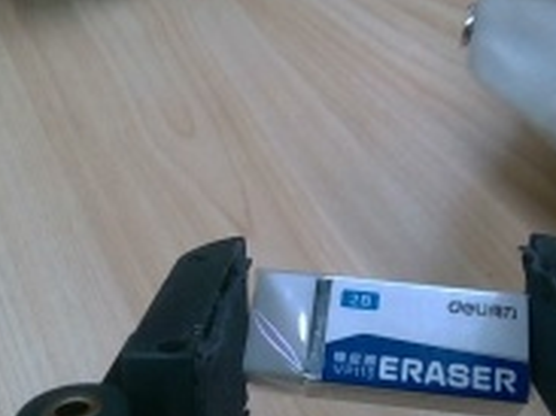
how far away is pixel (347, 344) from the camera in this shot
8.4 centimeters
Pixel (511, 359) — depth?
8.2 centimeters
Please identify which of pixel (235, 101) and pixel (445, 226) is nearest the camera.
Pixel (445, 226)
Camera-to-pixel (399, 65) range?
24.7 centimeters
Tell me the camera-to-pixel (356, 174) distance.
21.6 centimeters
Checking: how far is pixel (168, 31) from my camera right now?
27.3 centimeters
